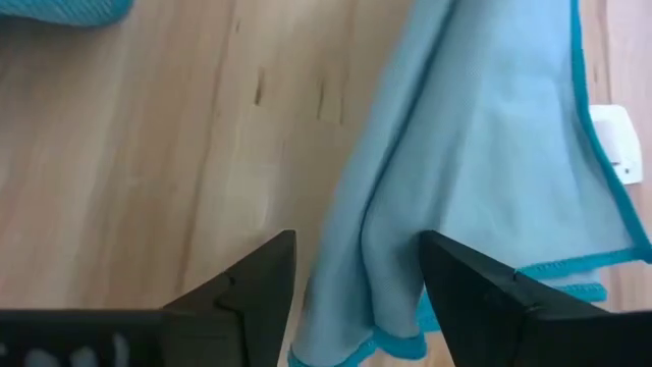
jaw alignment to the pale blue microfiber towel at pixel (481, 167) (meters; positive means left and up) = (-0.06, 0.01)
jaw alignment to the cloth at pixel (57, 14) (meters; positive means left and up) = (0.10, 0.07)
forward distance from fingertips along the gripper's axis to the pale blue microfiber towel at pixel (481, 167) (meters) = 0.06
